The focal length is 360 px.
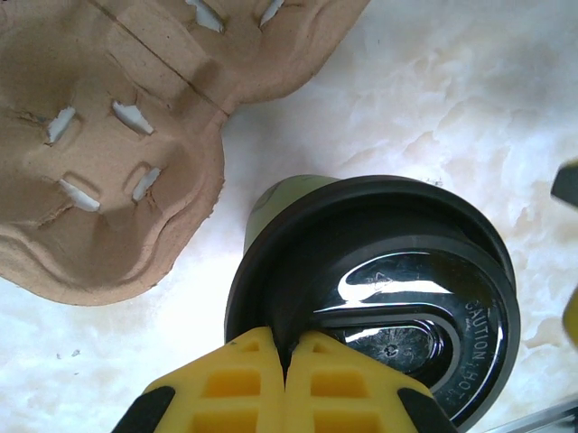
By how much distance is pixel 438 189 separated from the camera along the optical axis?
0.09 m

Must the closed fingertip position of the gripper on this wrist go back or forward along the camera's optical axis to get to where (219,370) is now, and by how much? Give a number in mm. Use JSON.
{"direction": "back", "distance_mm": 22}

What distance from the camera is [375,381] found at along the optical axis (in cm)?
6.7

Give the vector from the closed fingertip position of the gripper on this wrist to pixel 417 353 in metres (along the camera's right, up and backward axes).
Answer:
(0.037, -0.003, -0.005)

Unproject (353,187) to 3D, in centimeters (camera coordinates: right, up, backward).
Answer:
(1.7, 0.8, -8.8)

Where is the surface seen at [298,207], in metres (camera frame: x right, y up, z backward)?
(0.004, 0.003, -0.089)

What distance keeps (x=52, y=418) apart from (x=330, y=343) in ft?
0.72

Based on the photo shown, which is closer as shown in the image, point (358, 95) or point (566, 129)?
point (358, 95)

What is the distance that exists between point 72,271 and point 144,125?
77mm

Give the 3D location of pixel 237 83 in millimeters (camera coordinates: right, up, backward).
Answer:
(-19, 55, -144)

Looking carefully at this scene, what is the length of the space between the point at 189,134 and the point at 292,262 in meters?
0.09

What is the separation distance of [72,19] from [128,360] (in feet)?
0.59

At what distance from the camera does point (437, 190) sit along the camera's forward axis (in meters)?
0.09

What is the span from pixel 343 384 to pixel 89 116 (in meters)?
0.17

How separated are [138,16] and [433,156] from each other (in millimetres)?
167

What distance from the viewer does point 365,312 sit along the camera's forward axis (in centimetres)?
8.8

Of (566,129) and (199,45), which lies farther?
(566,129)

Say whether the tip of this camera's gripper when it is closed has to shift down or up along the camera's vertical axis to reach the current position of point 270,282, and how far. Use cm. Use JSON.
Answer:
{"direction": "up", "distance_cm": 1.8}

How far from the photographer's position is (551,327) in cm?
26.2

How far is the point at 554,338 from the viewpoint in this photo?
0.27m

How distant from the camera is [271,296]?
3.49 inches

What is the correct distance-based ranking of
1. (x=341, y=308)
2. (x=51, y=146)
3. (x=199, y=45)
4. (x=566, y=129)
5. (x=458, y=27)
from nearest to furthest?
(x=341, y=308)
(x=199, y=45)
(x=51, y=146)
(x=458, y=27)
(x=566, y=129)

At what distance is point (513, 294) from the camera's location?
0.303 feet

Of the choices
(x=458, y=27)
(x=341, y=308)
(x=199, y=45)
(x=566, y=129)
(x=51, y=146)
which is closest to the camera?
(x=341, y=308)

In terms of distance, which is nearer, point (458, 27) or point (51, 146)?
point (51, 146)

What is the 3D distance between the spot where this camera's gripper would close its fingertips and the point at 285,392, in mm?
31

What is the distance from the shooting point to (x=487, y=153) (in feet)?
0.70
